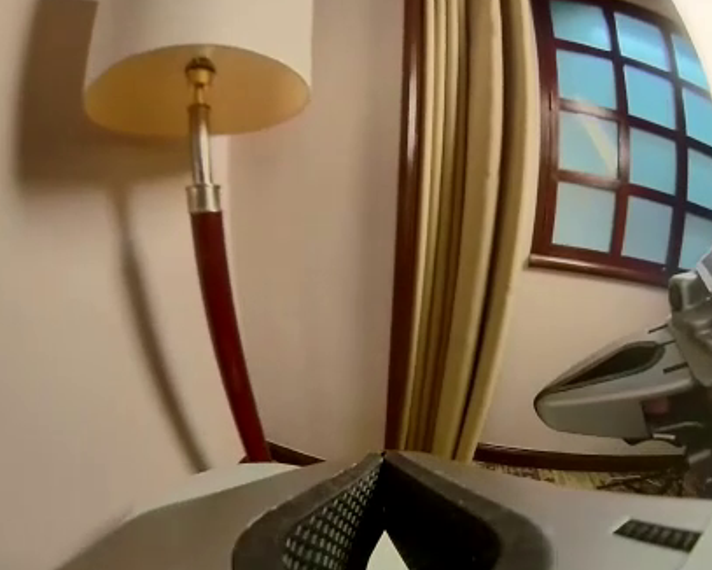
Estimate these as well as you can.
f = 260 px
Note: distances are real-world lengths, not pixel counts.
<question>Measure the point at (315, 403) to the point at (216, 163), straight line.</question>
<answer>Looks like 88.3 cm.</answer>
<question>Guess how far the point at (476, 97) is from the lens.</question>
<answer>It's roughly 58.0 cm from the lens.</answer>
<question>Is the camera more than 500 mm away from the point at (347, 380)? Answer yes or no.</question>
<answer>yes</answer>
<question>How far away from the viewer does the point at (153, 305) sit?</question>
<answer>63.3 cm.</answer>
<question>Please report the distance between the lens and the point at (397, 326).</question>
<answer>I'd estimate 71.1 cm.</answer>
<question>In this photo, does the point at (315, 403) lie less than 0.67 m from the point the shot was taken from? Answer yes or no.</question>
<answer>no</answer>
